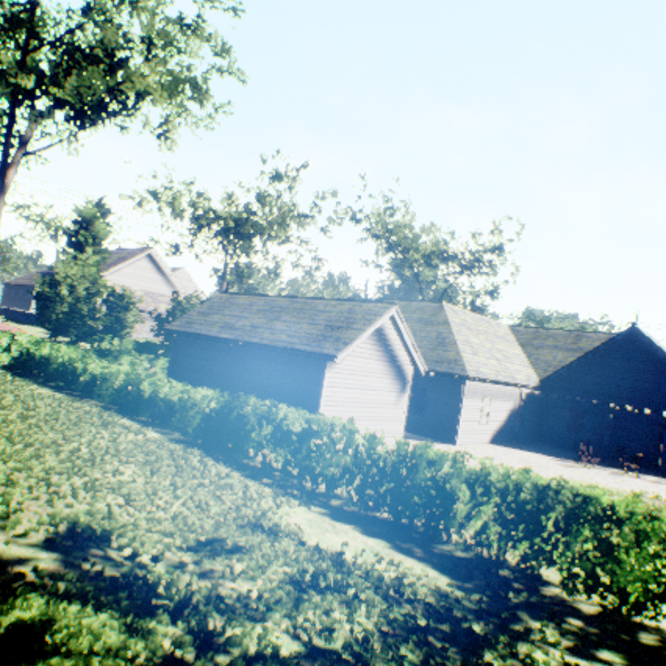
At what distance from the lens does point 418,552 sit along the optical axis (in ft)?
30.5

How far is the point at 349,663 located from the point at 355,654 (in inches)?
5.8

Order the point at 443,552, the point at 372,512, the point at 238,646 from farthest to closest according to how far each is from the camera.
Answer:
the point at 372,512
the point at 443,552
the point at 238,646

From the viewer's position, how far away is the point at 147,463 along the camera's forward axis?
11.2m

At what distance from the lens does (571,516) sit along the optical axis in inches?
326

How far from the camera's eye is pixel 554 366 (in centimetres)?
3277

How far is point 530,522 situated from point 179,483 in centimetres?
669

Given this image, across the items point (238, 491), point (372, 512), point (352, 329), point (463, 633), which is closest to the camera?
point (463, 633)

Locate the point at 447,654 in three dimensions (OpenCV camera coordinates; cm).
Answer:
(130, 362, 560)

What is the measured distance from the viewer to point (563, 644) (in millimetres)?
6693

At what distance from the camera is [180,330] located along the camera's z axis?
23.4 m

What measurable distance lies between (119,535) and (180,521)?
1.53m

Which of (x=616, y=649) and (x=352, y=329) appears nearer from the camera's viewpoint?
(x=616, y=649)

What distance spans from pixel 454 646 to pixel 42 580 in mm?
4352

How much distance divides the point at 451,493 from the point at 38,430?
907cm

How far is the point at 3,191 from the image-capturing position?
23.7 m

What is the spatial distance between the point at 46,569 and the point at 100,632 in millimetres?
1177

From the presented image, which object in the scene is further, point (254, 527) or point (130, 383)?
point (130, 383)

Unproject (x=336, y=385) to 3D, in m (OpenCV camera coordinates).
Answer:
(0.15, 1.84, 17.64)

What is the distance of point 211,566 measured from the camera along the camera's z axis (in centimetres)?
639

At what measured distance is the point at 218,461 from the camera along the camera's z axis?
1338 centimetres

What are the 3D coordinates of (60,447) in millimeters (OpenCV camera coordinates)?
(-5335, 2251, 9964)
